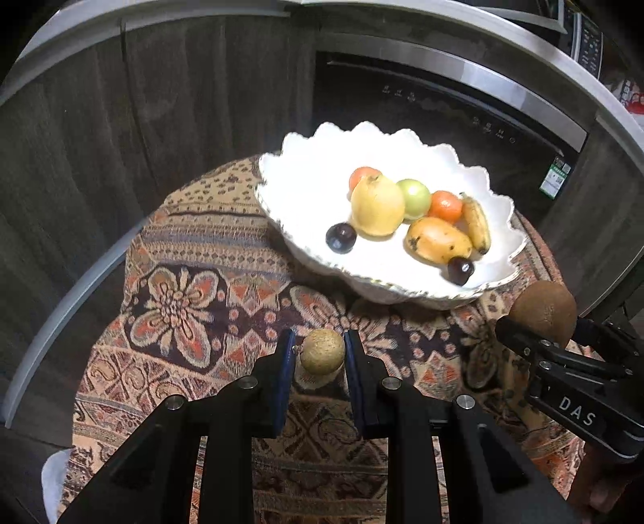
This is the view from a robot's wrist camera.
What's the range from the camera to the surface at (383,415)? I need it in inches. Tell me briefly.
The depth of the surface at (383,415) is 2.6 in.
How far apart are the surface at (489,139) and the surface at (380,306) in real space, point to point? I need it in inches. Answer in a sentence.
Measured in 3D, the distance from the surface at (489,139) to the surface at (380,306) is 16.5 in.
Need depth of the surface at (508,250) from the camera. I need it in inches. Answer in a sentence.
The camera is separated from the surface at (508,250) by 7.6 in.
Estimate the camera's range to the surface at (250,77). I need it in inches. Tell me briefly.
The surface at (250,77) sits 13.9 in from the camera.
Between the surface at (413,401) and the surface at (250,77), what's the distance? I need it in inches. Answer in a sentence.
In the real scene, the surface at (413,401) and the surface at (250,77) are separated by 21.0 in, point to point.
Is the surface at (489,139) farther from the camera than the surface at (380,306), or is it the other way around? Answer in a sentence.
Given the surface at (489,139) and the surface at (380,306), the farther one from the lens is the surface at (489,139).
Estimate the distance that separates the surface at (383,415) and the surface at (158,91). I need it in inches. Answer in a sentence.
The distance separating the surface at (383,415) and the surface at (158,91) is roughly 17.0 in.
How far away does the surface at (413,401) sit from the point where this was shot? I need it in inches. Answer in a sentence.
From the viewpoint of this photo, the surface at (413,401) is 2.6 in away.
